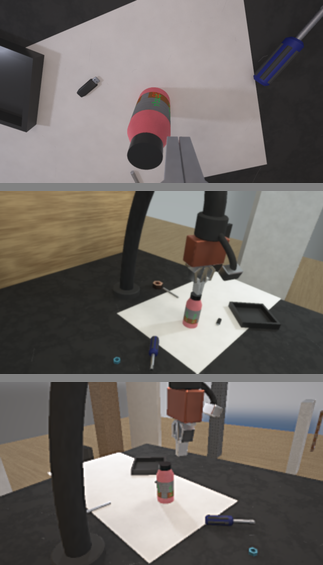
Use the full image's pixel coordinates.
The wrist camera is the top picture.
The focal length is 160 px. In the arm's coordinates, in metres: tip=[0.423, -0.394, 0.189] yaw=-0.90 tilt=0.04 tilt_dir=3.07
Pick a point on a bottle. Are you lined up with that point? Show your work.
Bottle: pixel (149, 129)
Where the gripper would land: (172, 81)
Gap right in the image ≈ -0.022 m
Gap up in the image ≈ -0.015 m
Image right, in the arm's axes = (cos(yaw), sin(yaw)) = (cos(-0.90), sin(-0.90)) = (0.622, -0.783)
Image up, in the arm's axes = (-sin(yaw), cos(yaw)) = (0.783, 0.622)
Move = gap right · image right + gap up · image up = -0.022 · (0.622, -0.783) + (-0.015) · (0.783, 0.622) = (-0.025, 0.008) m
New position = tip + move = (0.423, -0.394) + (-0.025, 0.008) = (0.398, -0.386) m
Length of the move = √((-0.025)² + 0.008²) = 0.026 m
Lined up (within 0.02 m)? 0.026 ≥ 0.02, so no
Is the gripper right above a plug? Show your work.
Plug: pixel (88, 87)
Where the gripper would land: (172, 81)
Gap right in the image ≈ -0.111 m
Gap up in the image ≈ -0.009 m
Image right, in the arm's axes = (cos(yaw), sin(yaw)) = (cos(-0.90), sin(-0.90)) = (0.622, -0.783)
Image up, in the arm's axes = (-sin(yaw), cos(yaw)) = (0.783, 0.622)
Move = gap right · image right + gap up · image up = -0.111 · (0.622, -0.783) + (-0.009) · (0.783, 0.622) = (-0.076, 0.081) m
New position = tip + move = (0.423, -0.394) + (-0.076, 0.081) = (0.347, -0.313) m
Length of the move = √((-0.076)² + 0.081²) = 0.111 m
Lined up (within 0.02 m)? 0.111 ≥ 0.02, so no
